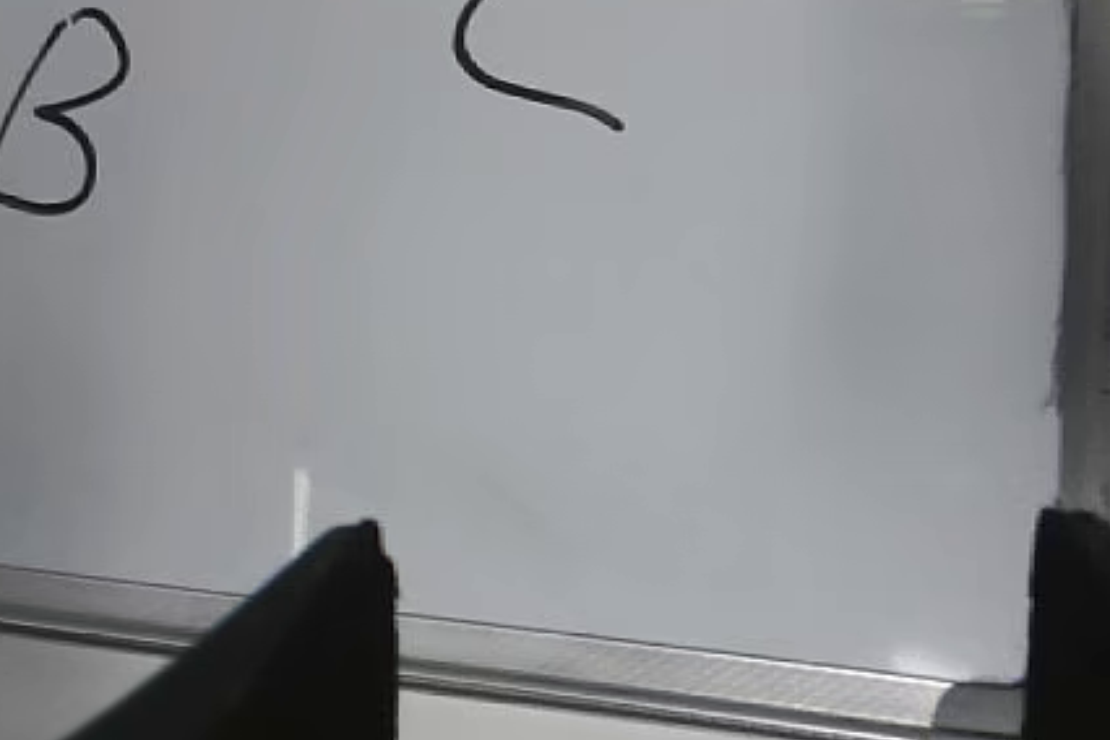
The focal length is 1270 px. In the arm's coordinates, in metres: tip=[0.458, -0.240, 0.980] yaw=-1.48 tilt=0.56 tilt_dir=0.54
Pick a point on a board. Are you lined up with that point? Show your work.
Board: pixel (621, 272)
Where the gripper would land: (895, 493)
Gap right in the image ≈ -0.069 m
Gap up in the image ≈ 0.057 m
Image right, in the arm's axes = (cos(yaw), sin(yaw)) = (cos(-1.48), sin(-1.48)) = (0.091, -0.996)
Image up, in the arm's axes = (-sin(yaw), cos(yaw)) = (0.996, 0.091)
Move = gap right × image right + gap up × image up = -0.069 × (0.091, -0.996) + 0.057 × (0.996, 0.091) = (0.050, 0.074) m
Target = tip + move = (0.458, -0.240) + (0.050, 0.074) = (0.508, -0.166) m
Distance to move = √(0.050² + 0.074²) = 0.089 m
Lined up (within 0.02 m)? 0.089 ≥ 0.02, so no
